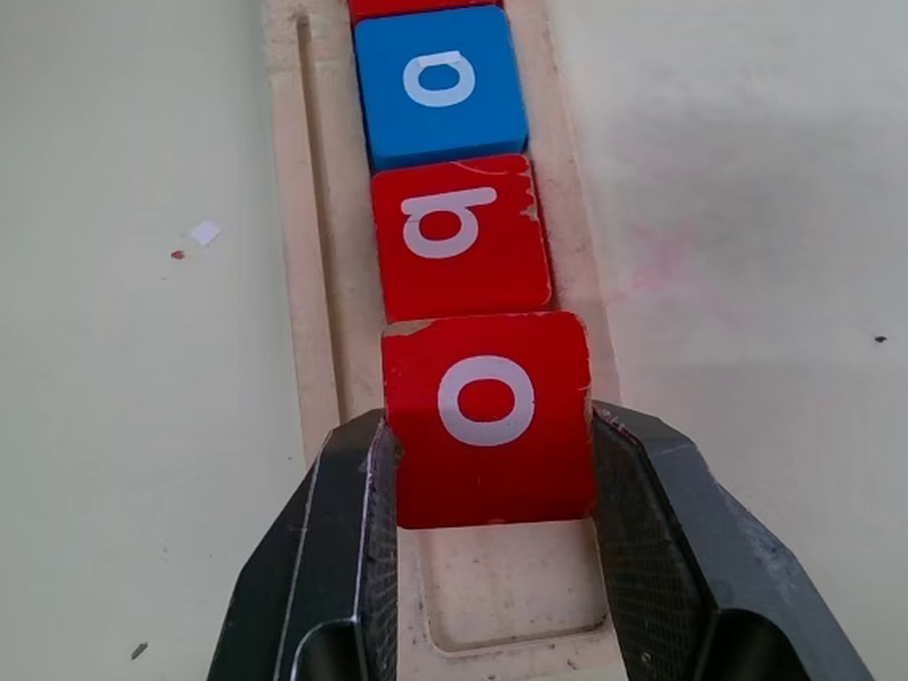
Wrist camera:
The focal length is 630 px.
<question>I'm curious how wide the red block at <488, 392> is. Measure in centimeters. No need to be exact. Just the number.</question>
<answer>3</answer>
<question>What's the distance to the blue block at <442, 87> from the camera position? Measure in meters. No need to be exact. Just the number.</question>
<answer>0.12</answer>
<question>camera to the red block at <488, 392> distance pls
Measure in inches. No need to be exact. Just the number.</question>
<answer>4</answer>
